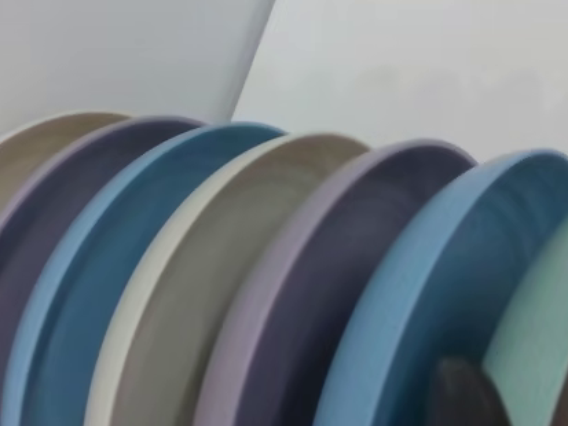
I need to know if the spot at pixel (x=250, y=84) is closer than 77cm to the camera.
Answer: yes
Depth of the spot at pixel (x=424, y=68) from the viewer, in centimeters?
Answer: 45.5cm
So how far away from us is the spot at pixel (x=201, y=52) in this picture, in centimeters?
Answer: 48.0cm
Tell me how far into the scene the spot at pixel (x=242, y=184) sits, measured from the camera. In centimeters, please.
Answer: 26.6cm
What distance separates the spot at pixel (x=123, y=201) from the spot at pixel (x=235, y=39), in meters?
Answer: 0.252m
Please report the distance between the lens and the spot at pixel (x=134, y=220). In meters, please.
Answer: 0.274m
